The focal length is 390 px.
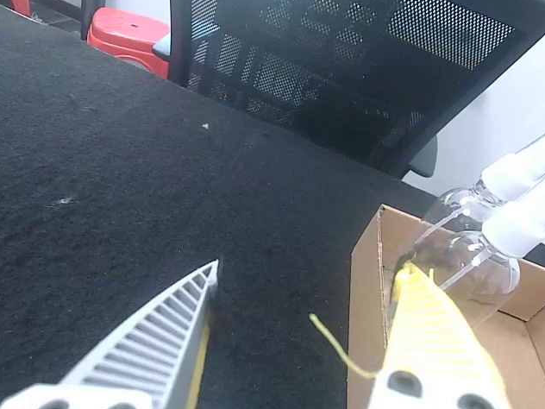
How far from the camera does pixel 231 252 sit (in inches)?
10.40

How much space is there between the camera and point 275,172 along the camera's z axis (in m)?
0.350

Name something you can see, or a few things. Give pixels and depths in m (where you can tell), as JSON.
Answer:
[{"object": "black mesh-backed office chair", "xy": [342, 65]}, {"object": "red plastic stool", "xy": [127, 34], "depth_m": 1.094}]

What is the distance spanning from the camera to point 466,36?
1.470 ft

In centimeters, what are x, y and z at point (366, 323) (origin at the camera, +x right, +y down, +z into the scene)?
(5.4, 6.8, 22.8)

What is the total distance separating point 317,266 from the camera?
283 mm

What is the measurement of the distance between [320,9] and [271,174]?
249 mm

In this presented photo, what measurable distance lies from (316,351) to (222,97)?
1.466ft

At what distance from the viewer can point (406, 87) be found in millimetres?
507

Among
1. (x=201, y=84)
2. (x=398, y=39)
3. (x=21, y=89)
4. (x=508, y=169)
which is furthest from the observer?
(x=201, y=84)

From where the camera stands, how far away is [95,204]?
25.3 cm

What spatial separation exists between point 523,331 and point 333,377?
176 millimetres

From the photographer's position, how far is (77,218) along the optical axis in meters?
0.240

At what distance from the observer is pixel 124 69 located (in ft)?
1.277

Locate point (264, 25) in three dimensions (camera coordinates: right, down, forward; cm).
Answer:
(-1.1, -23.0, 50.2)

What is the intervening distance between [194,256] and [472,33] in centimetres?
40.5

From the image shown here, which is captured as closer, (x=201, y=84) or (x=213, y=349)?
(x=213, y=349)

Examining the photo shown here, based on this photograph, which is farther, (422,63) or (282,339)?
(422,63)
